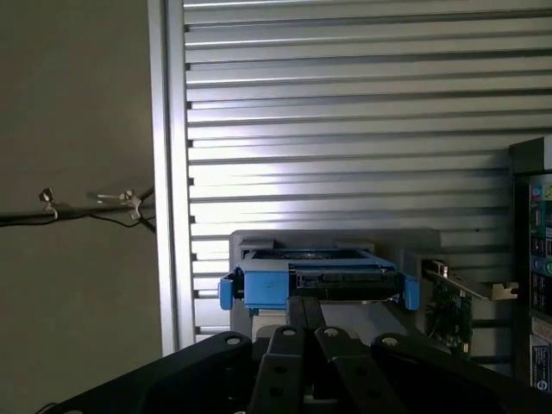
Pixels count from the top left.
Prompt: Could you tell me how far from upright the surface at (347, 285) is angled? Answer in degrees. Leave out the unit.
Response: 72

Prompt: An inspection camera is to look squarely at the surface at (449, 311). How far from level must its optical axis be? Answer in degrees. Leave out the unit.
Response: 12

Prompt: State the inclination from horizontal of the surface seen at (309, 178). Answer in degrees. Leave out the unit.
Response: 0

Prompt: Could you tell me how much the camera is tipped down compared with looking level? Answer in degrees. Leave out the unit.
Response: 88

